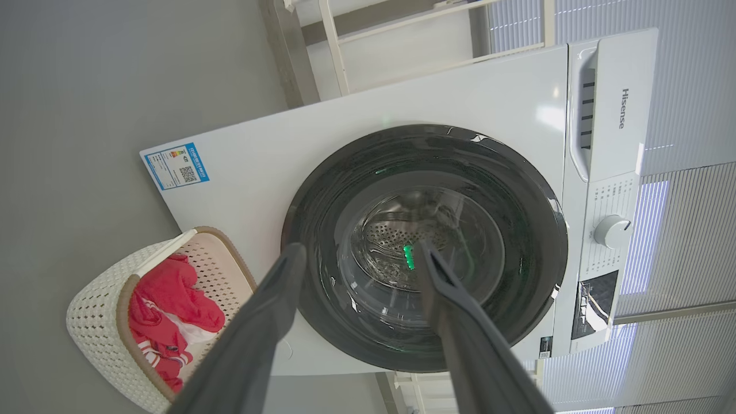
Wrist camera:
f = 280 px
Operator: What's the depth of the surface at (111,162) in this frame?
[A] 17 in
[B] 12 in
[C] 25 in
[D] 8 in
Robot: [A]
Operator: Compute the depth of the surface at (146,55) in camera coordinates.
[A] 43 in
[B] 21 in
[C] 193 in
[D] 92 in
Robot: [B]
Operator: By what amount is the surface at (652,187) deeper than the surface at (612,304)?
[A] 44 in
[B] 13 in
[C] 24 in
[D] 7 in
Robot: [C]
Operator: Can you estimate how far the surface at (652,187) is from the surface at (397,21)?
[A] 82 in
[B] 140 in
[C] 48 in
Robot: [C]
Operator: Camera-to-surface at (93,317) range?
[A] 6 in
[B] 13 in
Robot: [B]
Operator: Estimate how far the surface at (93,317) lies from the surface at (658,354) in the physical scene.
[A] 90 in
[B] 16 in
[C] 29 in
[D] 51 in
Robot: [A]
